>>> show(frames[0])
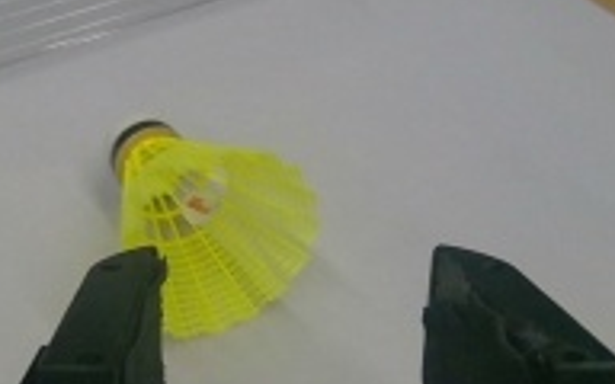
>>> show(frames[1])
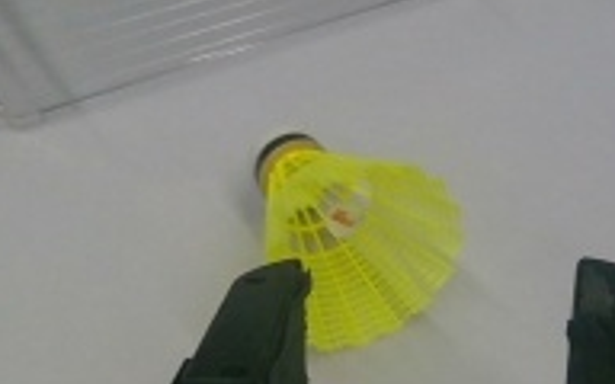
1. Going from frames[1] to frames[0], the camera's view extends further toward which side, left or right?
right
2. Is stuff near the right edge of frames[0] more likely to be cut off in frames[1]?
yes
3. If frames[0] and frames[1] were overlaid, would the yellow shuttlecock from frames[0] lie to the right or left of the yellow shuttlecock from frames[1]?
left
